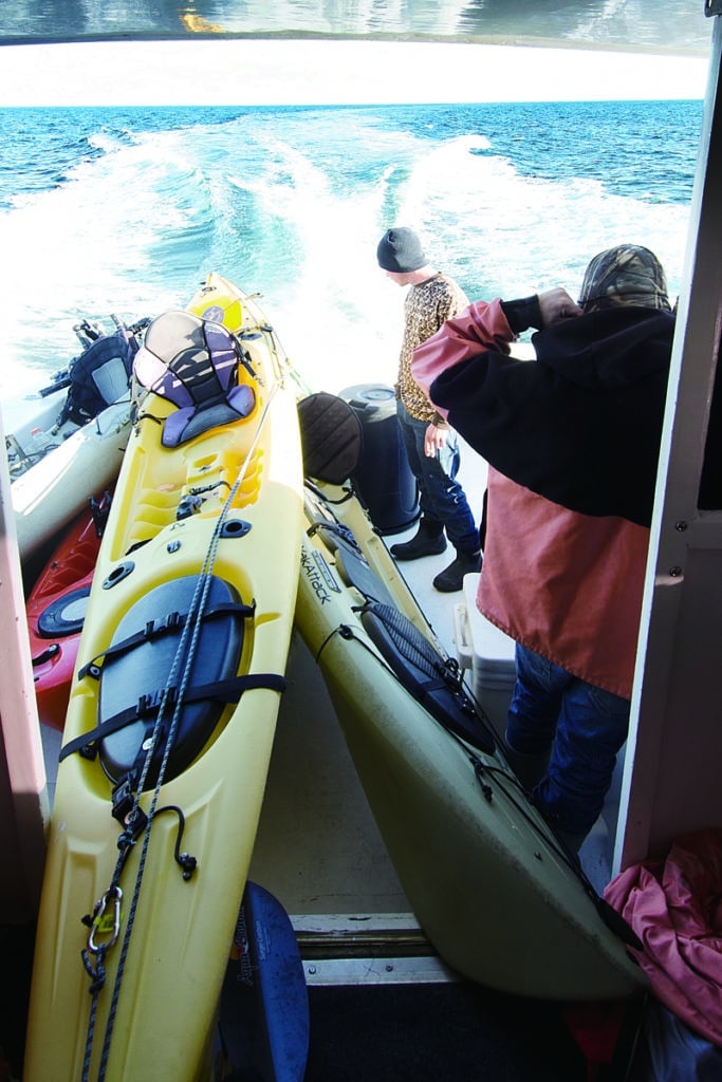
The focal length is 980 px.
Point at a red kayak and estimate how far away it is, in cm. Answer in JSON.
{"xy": [62, 612], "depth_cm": 346.9}
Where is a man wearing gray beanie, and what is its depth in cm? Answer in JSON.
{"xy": [425, 417], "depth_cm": 379.4}
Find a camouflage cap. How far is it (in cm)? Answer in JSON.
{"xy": [625, 279], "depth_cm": 193.6}
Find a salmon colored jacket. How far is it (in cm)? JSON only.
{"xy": [530, 528], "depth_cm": 220.8}
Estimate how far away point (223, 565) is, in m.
2.857
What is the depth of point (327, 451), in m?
4.193
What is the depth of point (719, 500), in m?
1.804
